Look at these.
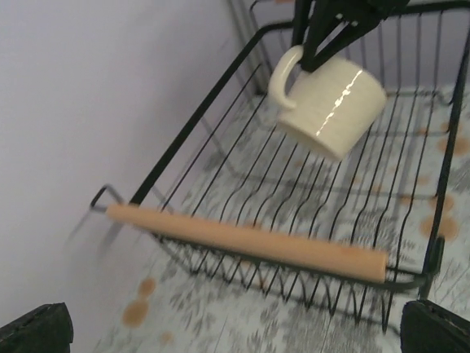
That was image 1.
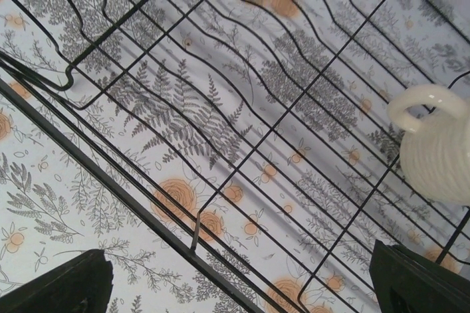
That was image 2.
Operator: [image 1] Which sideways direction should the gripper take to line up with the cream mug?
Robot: right
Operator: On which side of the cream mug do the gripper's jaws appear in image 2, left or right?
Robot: left
